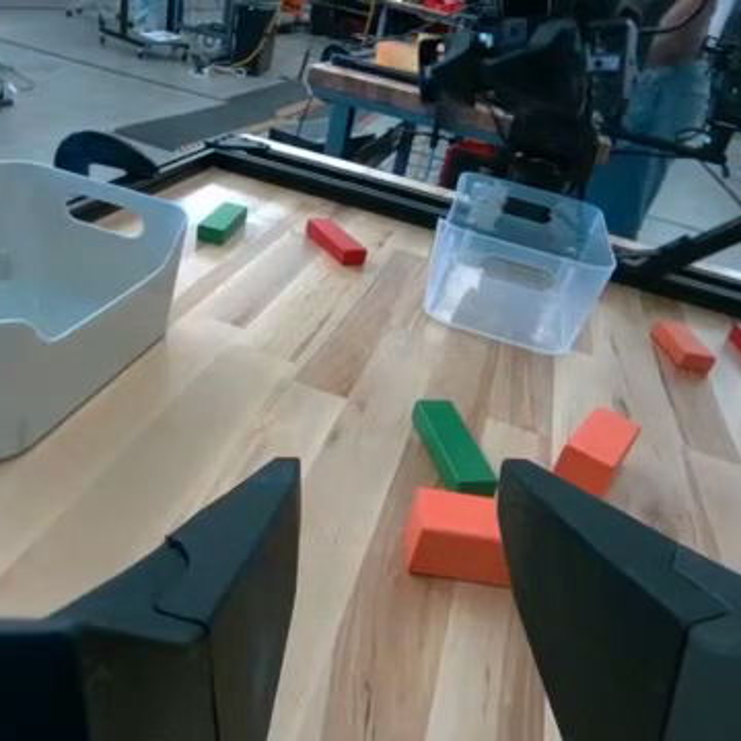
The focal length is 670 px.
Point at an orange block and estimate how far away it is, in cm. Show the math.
Position in the image: (453, 534)
Opposite edges: (454, 577), (466, 495)
Size in pixels = sqrt((466 - 454)**2 + (577 - 495)**2) = 83 px
Real size ~ 3.8 cm
Depth = focal length * real size / size in pixels = 670 * 3.8 / 83 = 30.7 cm
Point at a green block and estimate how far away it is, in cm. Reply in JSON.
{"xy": [462, 466], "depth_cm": 36.4}
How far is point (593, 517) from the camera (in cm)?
8.4
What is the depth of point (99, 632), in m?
0.036
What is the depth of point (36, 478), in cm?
31.4
